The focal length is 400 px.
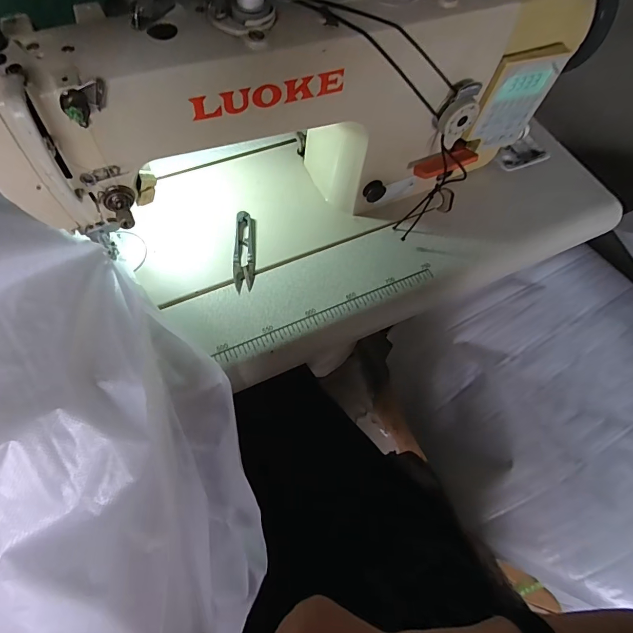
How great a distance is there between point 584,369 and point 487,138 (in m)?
0.42

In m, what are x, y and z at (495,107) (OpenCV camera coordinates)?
(0.189, -0.222, 0.430)

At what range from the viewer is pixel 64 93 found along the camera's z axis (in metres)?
0.24

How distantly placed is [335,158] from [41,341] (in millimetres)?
367

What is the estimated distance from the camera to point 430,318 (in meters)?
0.68

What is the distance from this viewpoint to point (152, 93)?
0.27 meters

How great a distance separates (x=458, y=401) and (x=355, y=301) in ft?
1.01

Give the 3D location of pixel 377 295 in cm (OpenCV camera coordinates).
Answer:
(6.8, -2.4, 45.5)

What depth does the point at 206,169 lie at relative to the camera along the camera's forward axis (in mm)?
508

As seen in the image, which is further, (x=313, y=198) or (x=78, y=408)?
(x=313, y=198)

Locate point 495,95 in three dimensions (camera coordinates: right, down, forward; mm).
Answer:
(182, -228, 414)

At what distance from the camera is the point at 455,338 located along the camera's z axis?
0.66 meters

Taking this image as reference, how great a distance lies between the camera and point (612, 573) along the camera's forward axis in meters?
0.55

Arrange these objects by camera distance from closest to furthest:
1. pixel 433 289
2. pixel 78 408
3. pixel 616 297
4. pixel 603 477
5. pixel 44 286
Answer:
pixel 78 408 → pixel 44 286 → pixel 433 289 → pixel 603 477 → pixel 616 297

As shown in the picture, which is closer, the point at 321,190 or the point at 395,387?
the point at 321,190

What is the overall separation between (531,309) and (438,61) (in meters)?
0.47

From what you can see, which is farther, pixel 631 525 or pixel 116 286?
pixel 631 525

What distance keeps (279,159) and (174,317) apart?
10.70 inches

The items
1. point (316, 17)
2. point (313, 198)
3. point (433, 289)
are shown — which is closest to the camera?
point (316, 17)

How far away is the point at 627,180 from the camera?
0.76 meters

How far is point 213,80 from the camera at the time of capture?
0.28 m

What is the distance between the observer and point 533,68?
40.0 centimetres

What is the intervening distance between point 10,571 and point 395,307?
1.468 ft
